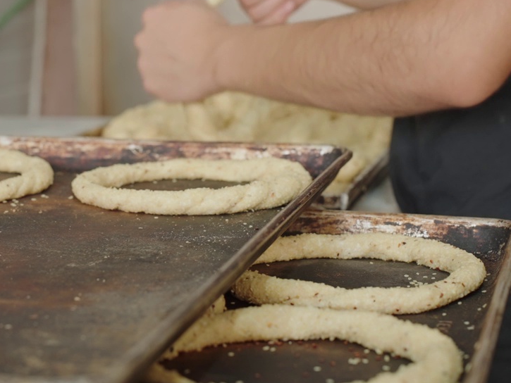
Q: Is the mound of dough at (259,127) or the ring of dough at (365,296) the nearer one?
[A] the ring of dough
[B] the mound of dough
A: [A]
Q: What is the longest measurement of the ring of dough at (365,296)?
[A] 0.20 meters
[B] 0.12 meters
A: [A]
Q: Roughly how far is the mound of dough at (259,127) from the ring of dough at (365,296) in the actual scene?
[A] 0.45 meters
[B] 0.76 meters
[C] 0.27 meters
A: [B]
